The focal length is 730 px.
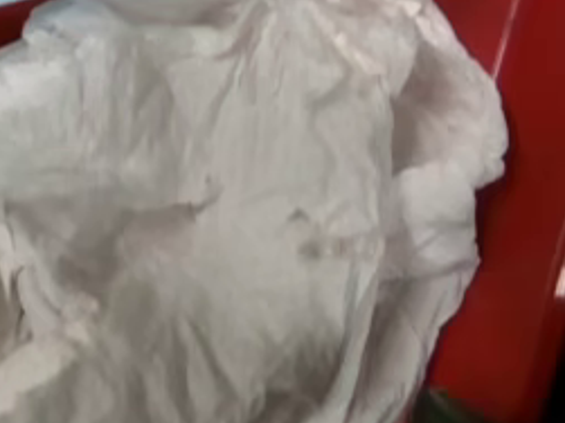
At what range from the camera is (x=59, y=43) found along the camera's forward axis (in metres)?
0.101

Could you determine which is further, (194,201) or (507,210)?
(507,210)

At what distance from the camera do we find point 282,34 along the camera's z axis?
108mm

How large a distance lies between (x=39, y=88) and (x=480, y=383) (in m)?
0.082

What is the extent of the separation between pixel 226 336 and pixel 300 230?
0.018 metres

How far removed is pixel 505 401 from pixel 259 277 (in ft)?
0.149

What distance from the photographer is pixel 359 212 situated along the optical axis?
0.349 feet

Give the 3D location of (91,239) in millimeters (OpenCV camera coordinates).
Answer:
(-26, 4, 97)

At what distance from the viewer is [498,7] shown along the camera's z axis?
0.445ft

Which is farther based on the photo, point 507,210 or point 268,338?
point 507,210

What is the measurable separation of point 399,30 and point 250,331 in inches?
1.91

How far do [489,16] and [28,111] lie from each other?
8.2 cm

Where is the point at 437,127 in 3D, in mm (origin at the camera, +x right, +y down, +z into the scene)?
(23, -13, 119)

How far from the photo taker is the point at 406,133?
0.116 metres

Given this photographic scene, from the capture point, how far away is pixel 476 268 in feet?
0.429

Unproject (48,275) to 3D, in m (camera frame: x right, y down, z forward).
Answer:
(-0.030, 0.009, 0.093)

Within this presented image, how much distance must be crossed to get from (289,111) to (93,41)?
0.030 m

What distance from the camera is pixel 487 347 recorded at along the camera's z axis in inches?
4.98

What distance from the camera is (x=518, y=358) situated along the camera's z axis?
0.123 meters

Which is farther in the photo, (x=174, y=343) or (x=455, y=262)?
(x=455, y=262)

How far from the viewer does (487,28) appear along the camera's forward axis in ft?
0.445
